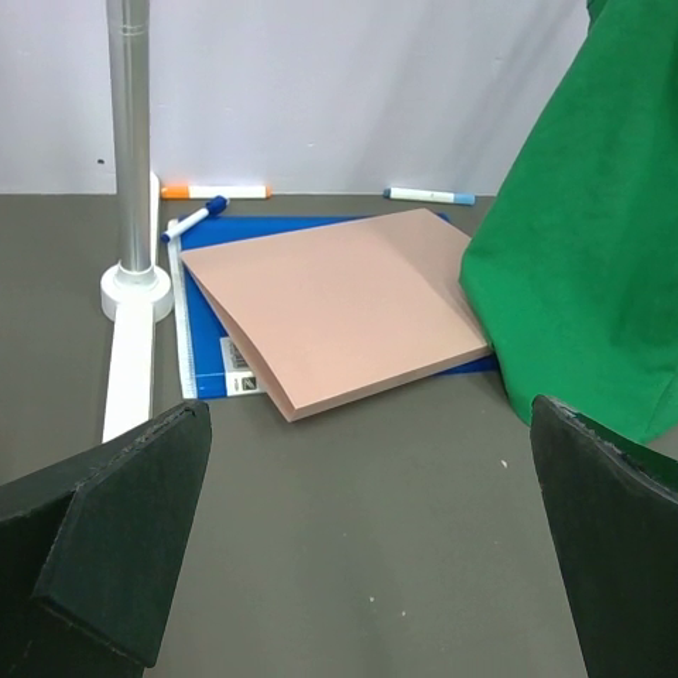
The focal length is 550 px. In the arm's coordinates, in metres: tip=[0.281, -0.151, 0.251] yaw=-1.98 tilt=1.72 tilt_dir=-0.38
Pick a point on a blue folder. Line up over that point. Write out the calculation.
Blue folder: at (205, 318)
Where the gripper would land: below the image
Error right in the image ≈ -0.106 m
Error up in the image ≈ 0.271 m
Image right, in the arm's axes = (cos(yaw), sin(yaw)) = (cos(-1.98), sin(-1.98)) = (-0.398, -0.917)
Image up, in the arm's axes = (-sin(yaw), cos(yaw)) = (0.917, -0.398)
Move = error right * image right + error up * image up = -0.106 * (-0.398, -0.917) + 0.271 * (0.917, -0.398) = (0.291, -0.011) m
New position = tip + move = (0.281, -0.151) + (0.291, -0.011) = (0.572, -0.162) m
Distance to move = sqrt(0.291^2 + (-0.011)^2) = 0.291 m
Lined up already (within 0.02 m)? 0.291 >= 0.02, so no
